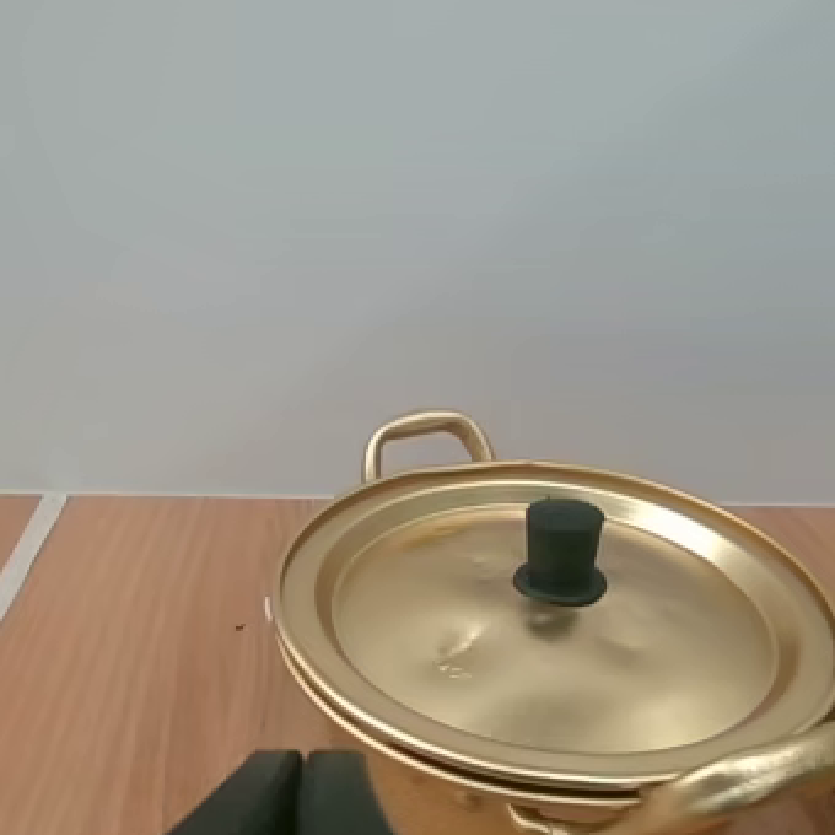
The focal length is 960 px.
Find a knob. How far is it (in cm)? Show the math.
Position in the image: (563, 551)
Endpoints: (559, 499), (559, 605)
Size in the image = 605 - 499 = 106 px
True size ≈ 3.1 cm
Depth = focal length · true size / size in the image = 960 · 3.1 / 106 = 28.1 cm
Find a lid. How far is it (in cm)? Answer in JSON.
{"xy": [433, 627], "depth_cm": 27.7}
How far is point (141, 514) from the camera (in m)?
0.481
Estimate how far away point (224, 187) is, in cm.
41.9
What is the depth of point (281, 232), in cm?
43.0
